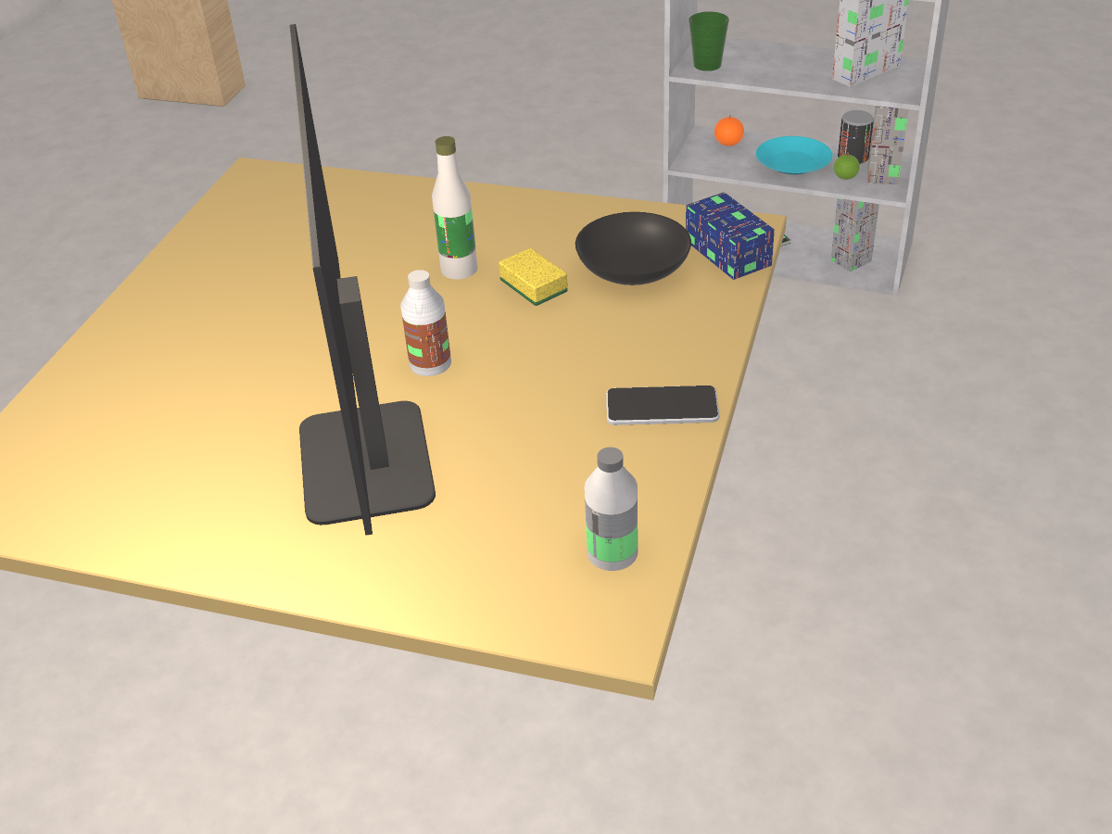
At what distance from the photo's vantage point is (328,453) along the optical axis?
5.794 ft

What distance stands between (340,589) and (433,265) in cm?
71.1

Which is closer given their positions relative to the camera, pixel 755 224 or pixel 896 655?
pixel 755 224

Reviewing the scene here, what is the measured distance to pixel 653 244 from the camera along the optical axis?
212.5 cm

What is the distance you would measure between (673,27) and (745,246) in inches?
43.11

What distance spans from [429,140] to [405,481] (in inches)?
91.24

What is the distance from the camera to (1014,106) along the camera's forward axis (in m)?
3.842

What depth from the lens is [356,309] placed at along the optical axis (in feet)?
5.159

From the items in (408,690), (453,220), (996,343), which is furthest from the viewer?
(996,343)

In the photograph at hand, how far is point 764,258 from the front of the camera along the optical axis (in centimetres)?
206.2

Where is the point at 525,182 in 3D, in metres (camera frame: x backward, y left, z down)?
(-3.632, 0.084, -0.655)

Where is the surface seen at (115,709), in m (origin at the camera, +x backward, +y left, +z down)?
(-2.290, 0.775, 0.514)

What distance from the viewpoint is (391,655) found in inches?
92.71

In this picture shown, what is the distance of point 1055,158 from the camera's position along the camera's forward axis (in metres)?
3.597

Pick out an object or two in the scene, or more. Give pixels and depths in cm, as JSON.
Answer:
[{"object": "box", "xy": [729, 235], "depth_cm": 202.8}, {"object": "sponge", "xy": [533, 276], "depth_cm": 202.7}]

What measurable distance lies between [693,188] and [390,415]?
1.947 m

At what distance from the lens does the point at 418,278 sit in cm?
182.2
